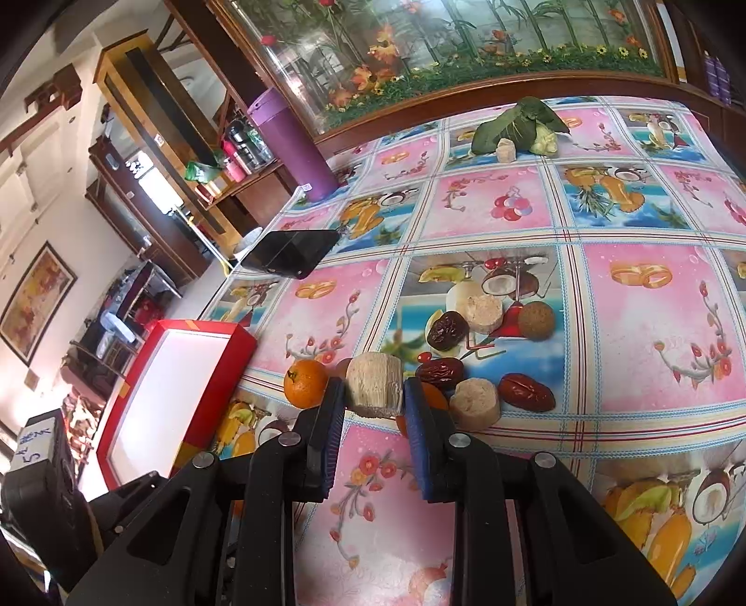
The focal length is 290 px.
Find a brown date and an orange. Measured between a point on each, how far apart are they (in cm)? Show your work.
Brown date: pixel (519, 390), depth ≈ 12.5 cm
Orange: pixel (304, 383), depth ≈ 17.7 cm
Gap across the image ≈ 11.6 cm
Depth gap = 17.7 - 12.5 = 5.2 cm
Distance = √(gap across the image² + depth gap²) = √(11.6² + 5.2²) = 12.7 cm
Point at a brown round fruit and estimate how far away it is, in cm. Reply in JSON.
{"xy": [537, 316], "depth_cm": 13.8}
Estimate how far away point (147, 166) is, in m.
2.712
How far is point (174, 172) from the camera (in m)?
1.630
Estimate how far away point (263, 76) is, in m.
1.009
